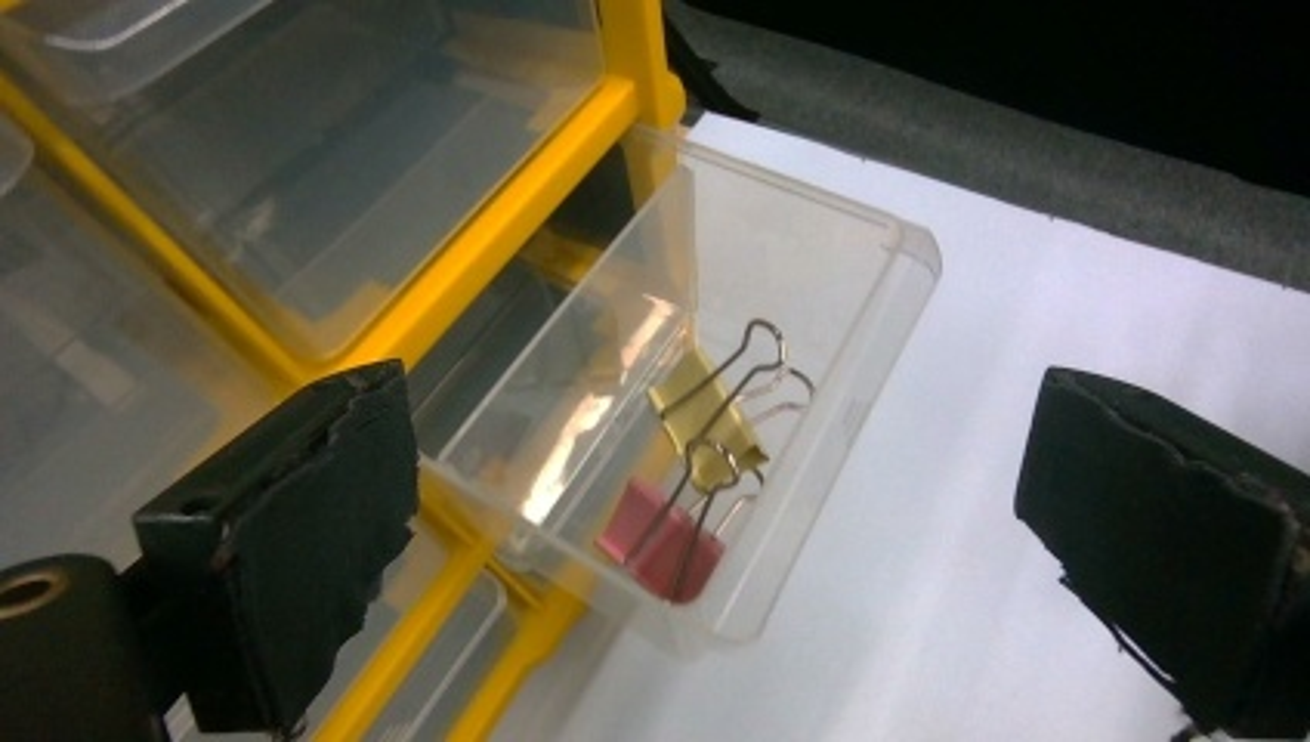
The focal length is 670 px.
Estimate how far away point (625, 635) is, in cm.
31.5
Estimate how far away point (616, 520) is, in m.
0.207
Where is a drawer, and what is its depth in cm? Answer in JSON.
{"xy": [758, 273], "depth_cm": 22.1}
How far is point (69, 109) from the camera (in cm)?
8.5
